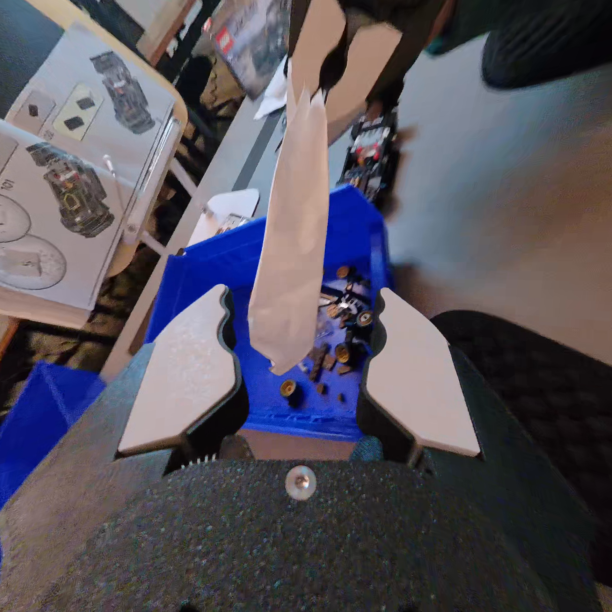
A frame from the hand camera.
In this image, which is closer: the point at x=608, y=317 or the point at x=412, y=282?
The point at x=608, y=317.

Estimate depth: the point at x=295, y=537.
About 42 mm.

How far does the camera sit from the point at x=531, y=418?
About 183 mm.

What's the camera's distance to the point at x=25, y=94?
About 283 mm.

